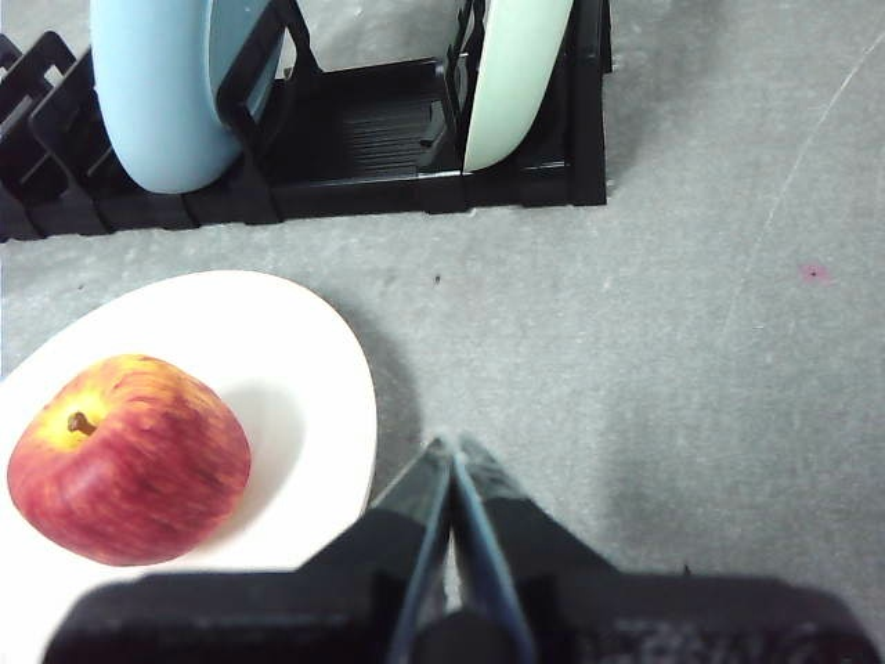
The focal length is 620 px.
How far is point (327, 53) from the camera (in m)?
0.455
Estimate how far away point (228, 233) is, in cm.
36.0
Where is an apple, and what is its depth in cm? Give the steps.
Pixel: (127, 459)
Edges: (50, 400), (216, 533)
Size in pixels = √((216 − 50)² + (533 − 400)²) = 213 px
Actual size ≈ 7.5 cm
Depth = focal length × actual size / size in pixels = 620 × 7.5 / 213 = 21.8 cm
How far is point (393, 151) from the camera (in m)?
0.356
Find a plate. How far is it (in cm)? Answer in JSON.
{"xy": [297, 374], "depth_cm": 28.2}
